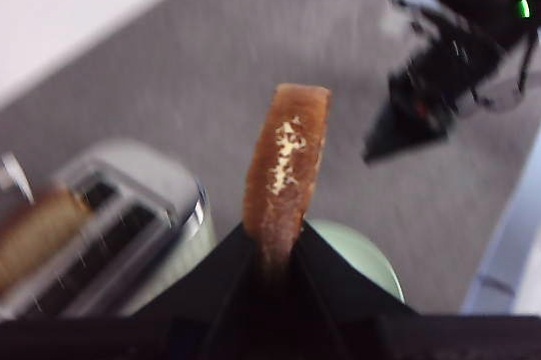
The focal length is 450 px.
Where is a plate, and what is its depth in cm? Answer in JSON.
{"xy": [369, 261], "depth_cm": 57.1}
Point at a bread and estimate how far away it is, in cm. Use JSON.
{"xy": [290, 158], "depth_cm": 10.9}
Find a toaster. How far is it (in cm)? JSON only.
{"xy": [96, 218], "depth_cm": 43.3}
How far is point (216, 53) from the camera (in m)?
0.854
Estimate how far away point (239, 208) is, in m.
0.645
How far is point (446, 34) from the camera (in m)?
0.391
